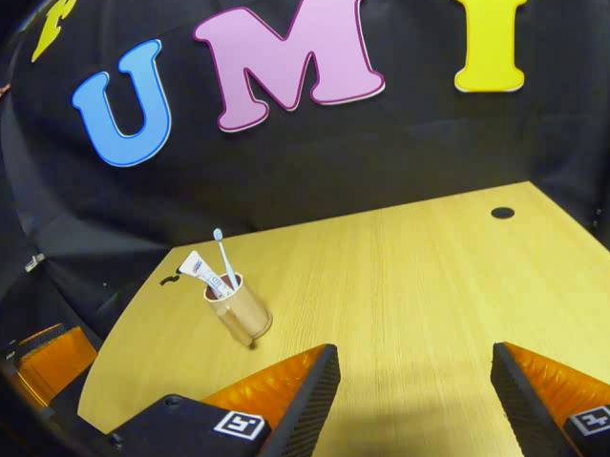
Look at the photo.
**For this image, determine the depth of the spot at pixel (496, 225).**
approx. 554 mm

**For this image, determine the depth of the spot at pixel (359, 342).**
approx. 434 mm

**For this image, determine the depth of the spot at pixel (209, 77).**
approx. 554 mm

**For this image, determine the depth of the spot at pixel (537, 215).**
approx. 526 mm

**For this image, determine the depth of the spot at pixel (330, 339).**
approx. 461 mm

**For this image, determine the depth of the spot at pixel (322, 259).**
approx. 672 mm

